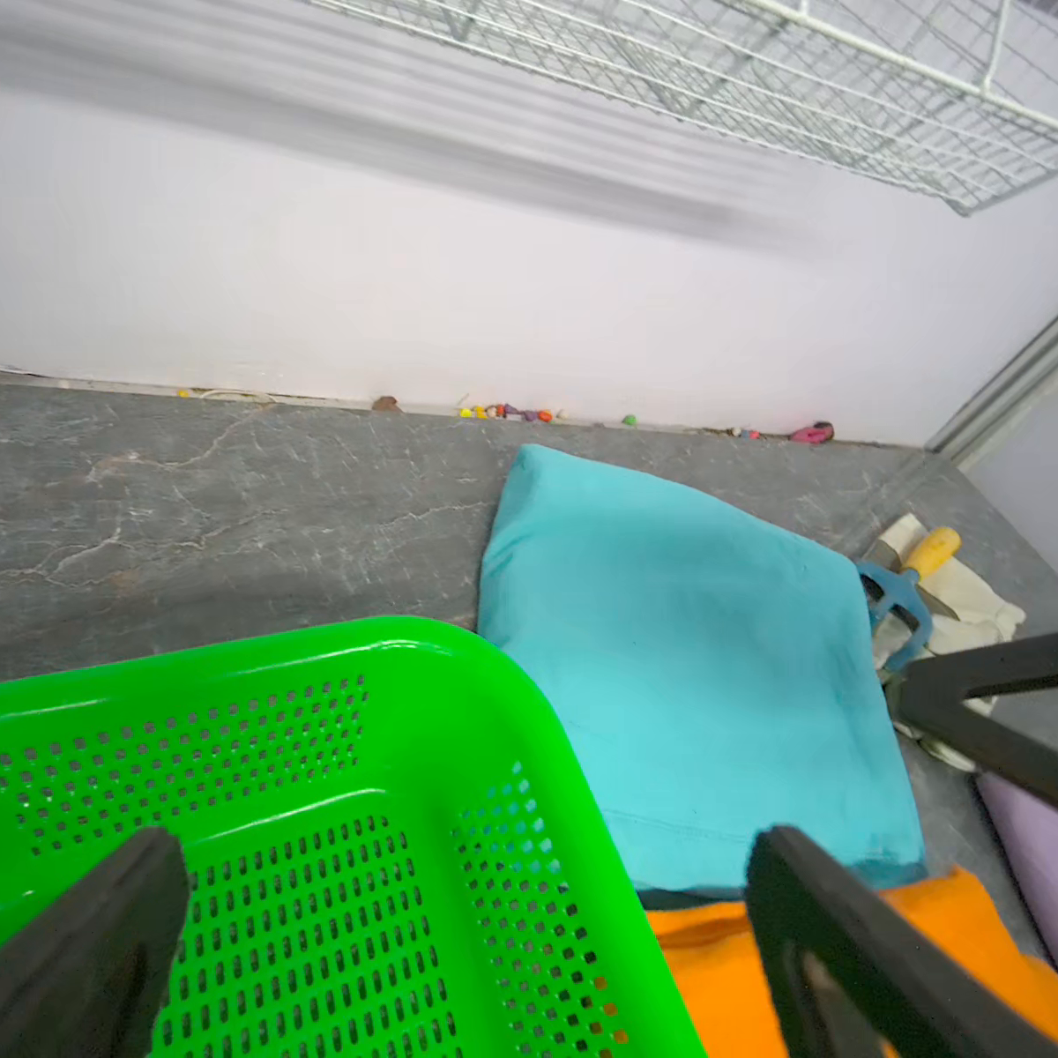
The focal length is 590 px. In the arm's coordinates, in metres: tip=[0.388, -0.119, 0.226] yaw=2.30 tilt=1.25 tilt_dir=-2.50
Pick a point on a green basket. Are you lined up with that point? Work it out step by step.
Green basket: at (416, 912)
Going straight down, the gripper lands at: (319, 1028)
Error right in the picture ≈ 0.038 m
Error up in the picture ≈ 0.040 m
Picture right, in the arm's axes = (cos(yaw), sin(yaw)) = (cos(2.30), sin(2.30)) = (-0.666, 0.746)
Picture up, in the arm's axes = (-sin(yaw), cos(yaw)) = (-0.746, -0.666)
Move = error right · picture right + error up · picture up = 0.038 · (-0.666, 0.746) + 0.040 · (-0.746, -0.666) = (-0.055, 0.002) m
New position = tip + move = (0.388, -0.119) + (-0.055, 0.002) = (0.333, -0.117) m
Length of the move = √((-0.055)² + 0.002²) = 0.055 m
Lined up (within 0.02 m)? 0.055 ≥ 0.02, so no
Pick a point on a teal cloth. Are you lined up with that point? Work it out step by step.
Teal cloth: at (681, 622)
Going straight down, the gripper lands at: (319, 1028)
Error right in the picture ≈ 0.197 m
Error up in the picture ≈ 0.193 m
Picture right, in the arm's axes = (cos(yaw), sin(yaw)) = (cos(2.30), sin(2.30)) = (-0.666, 0.746)
Picture up, in the arm's axes = (-sin(yaw), cos(yaw)) = (-0.746, -0.666)
Move = error right · picture right + error up · picture up = 0.197 · (-0.666, 0.746) + 0.193 · (-0.746, -0.666) = (-0.275, 0.018) m
New position = tip + move = (0.388, -0.119) + (-0.275, 0.018) = (0.113, -0.101) m
Length of the move = √((-0.275)² + 0.018²) = 0.276 m
Lined up (within 0.02 m)? 0.276 ≥ 0.02, so no
